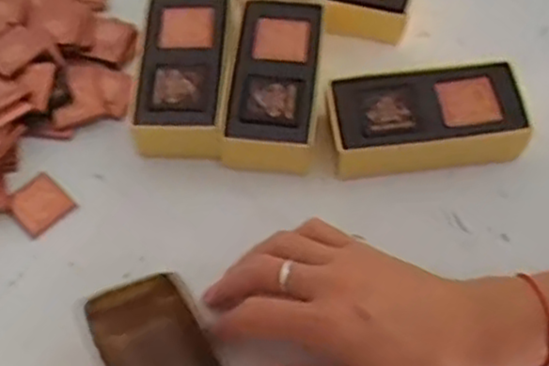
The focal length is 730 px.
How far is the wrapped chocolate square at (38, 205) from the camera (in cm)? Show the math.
Opposite edges: (17, 223), (63, 188)
Actual span ≈ 3.5 cm
Span in the image = √((63 − 17)² + (223 − 188)²) = 58 px
Depth = focal length × actual span / span in the image = 730 × 3.5 / 58 = 44.1 cm
